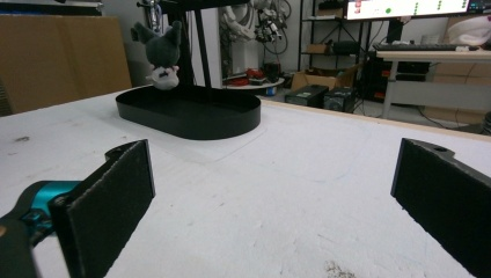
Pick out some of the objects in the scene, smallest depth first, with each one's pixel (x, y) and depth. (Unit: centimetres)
white desk: [303, 192], 23.2 cm
black oval tray: [196, 112], 45.8 cm
gray plush toy: [162, 52], 48.0 cm
black keyboard: [378, 46], 134.1 cm
white desk: [441, 95], 152.1 cm
cardboard box: [46, 60], 159.4 cm
black storage box: [310, 95], 164.9 cm
black storage box: [342, 100], 165.5 cm
cardboard box: [439, 79], 193.0 cm
cardboard box: [460, 116], 198.2 cm
cardboard box: [329, 78], 241.5 cm
cardboard box: [336, 13], 278.1 cm
cardboard box: [320, 49], 294.6 cm
white desk: [269, 89], 319.6 cm

